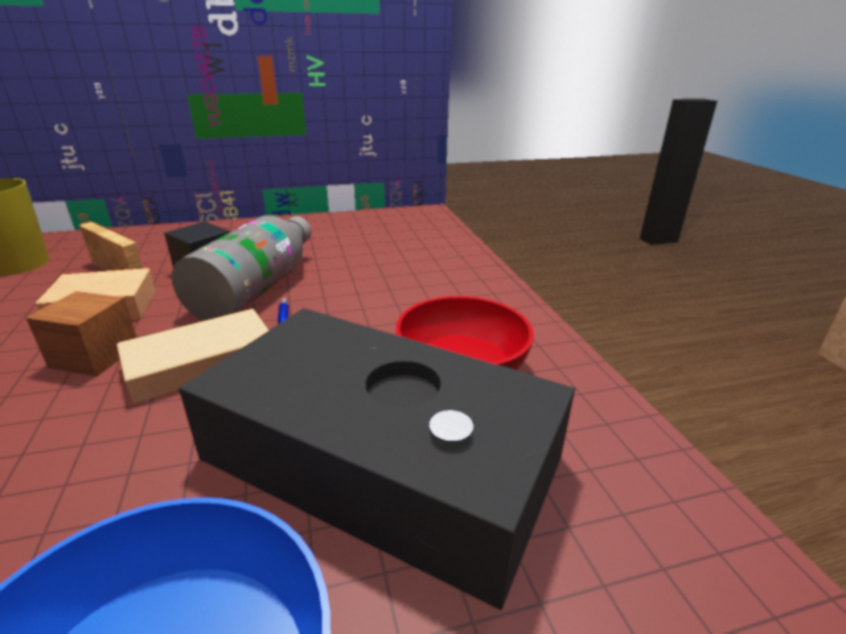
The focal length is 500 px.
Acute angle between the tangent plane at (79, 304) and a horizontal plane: 0 deg
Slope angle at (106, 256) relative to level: 90 deg
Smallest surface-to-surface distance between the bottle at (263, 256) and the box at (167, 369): 1.0 cm
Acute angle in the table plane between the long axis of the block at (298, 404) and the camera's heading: 63 deg
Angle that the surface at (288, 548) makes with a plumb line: 9 deg
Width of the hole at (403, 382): 4.2 cm
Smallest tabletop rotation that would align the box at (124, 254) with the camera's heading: 53 deg
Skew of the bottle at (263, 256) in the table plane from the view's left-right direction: 73 deg
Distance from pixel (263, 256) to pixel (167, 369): 14.3 cm
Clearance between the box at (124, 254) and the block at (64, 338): 9.5 cm
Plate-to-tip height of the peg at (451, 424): 0.6 cm
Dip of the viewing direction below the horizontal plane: 30 deg
